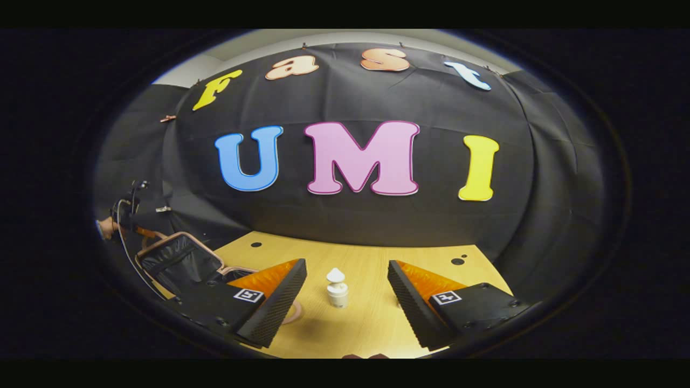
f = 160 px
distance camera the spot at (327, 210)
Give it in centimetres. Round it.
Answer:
The camera is 60 centimetres from the spot at (327, 210).
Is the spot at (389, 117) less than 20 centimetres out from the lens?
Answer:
No.
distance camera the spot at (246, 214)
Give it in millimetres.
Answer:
Roughly 662 millimetres from the viewpoint.
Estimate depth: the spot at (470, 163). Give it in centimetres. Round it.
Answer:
Around 42 centimetres.
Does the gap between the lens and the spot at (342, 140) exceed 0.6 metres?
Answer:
No.
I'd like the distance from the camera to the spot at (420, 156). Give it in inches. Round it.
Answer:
About 18 inches from the camera.
